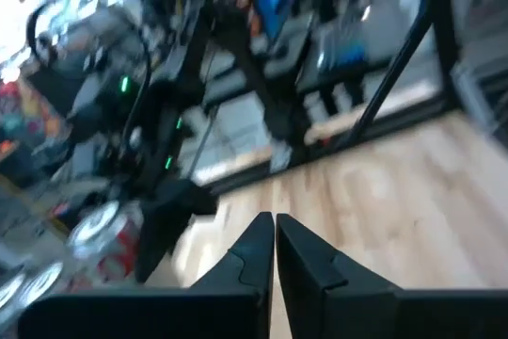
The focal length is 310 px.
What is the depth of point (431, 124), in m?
0.672
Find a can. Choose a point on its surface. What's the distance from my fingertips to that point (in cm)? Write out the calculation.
Where the fingertips would meet: pixel (274, 225), depth ≈ 11.0 cm
Can: pixel (104, 235), depth ≈ 29.5 cm
Forward = object depth - fingertip depth = 29.5 - 11.0 = 18.5 cm
Right of the fingertips ≈ -14.7 cm
Down from the fingertips ≈ 4.3 cm
Distance = sqrt(forward^2 + right^2 + down^2) = sqrt(18.5^2 + (-14.7)^2 + 4.3^2) = 24.0 cm
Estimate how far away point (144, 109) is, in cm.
35.1
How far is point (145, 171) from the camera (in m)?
0.331
